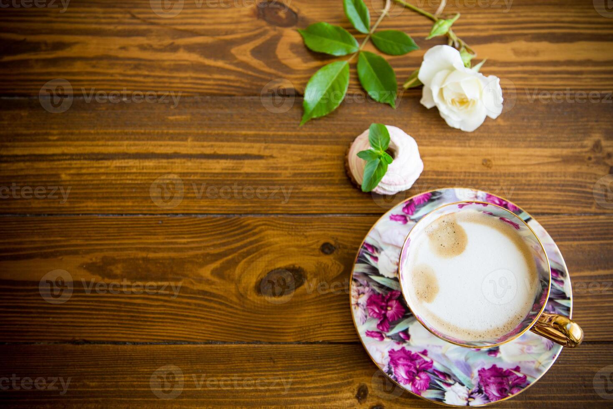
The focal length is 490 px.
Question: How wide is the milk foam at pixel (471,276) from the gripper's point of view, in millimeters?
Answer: 85 mm wide.

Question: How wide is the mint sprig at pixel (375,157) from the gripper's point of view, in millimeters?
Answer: 24 mm wide.

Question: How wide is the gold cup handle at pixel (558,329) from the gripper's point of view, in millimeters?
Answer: 16 mm wide.

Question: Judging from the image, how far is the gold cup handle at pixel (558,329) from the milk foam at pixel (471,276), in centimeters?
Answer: Roughly 5.6 cm.

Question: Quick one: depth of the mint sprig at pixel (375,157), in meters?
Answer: Close to 0.317 m.

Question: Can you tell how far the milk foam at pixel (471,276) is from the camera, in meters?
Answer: Roughly 0.304 m.

